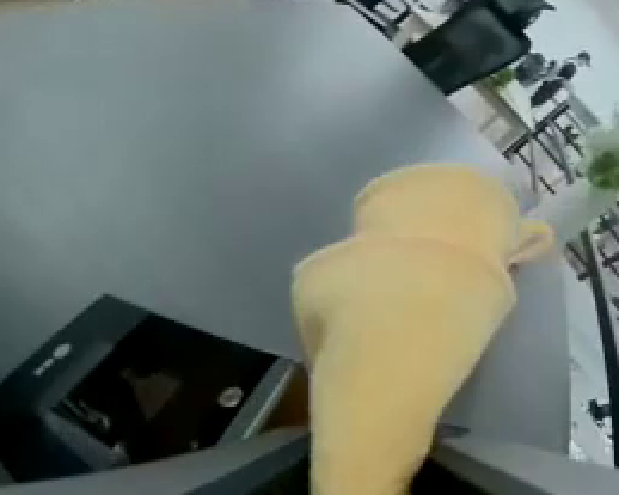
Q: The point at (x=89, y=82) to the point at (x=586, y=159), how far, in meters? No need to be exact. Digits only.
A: 0.55
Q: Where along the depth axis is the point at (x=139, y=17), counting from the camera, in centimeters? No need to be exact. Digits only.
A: 38
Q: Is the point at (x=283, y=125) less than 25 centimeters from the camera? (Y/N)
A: N
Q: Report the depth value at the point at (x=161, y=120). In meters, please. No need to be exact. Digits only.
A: 0.32
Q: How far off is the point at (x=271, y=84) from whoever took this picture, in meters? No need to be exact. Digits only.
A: 0.44
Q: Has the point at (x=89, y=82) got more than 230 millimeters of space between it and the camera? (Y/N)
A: Y
